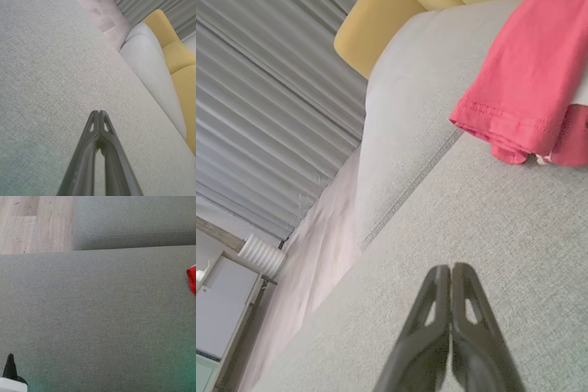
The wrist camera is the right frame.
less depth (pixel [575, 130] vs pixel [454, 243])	Pixel [575, 130]
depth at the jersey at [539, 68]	22.5 cm
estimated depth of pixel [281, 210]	422.8 cm
